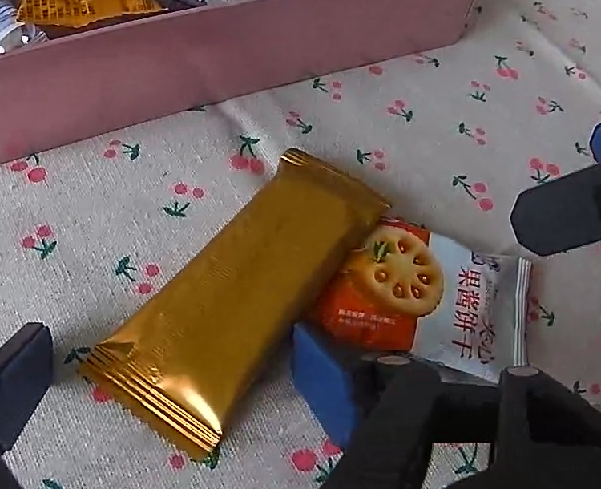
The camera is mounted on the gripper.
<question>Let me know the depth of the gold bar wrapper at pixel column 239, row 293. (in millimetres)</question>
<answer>160 millimetres or so.</answer>
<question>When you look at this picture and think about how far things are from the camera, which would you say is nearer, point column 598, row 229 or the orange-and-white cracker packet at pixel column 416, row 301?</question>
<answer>Point column 598, row 229, by the look of it.</answer>
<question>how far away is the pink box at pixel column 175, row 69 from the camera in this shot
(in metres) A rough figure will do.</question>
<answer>The pink box at pixel column 175, row 69 sits about 0.20 metres away.</answer>
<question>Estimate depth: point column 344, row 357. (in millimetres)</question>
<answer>Approximately 121 millimetres.</answer>
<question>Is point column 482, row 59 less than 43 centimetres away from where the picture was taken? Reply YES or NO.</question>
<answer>YES</answer>
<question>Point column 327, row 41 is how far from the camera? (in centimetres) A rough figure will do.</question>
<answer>It's roughly 23 centimetres from the lens.</answer>
